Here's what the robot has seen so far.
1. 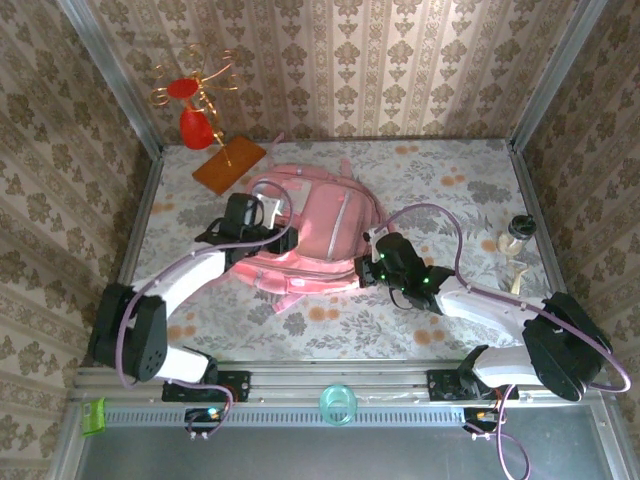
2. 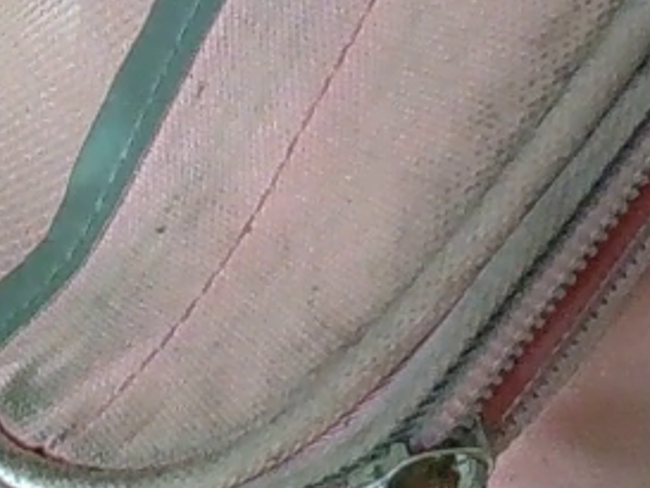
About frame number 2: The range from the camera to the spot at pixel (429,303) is 3.7 inches.
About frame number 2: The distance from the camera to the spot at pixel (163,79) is 4.8 inches.
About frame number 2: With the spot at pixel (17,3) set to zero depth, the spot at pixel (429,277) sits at -2.2 inches.
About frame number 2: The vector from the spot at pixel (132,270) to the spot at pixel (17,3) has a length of 2.4 inches.
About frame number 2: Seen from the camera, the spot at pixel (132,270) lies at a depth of 4.5 inches.
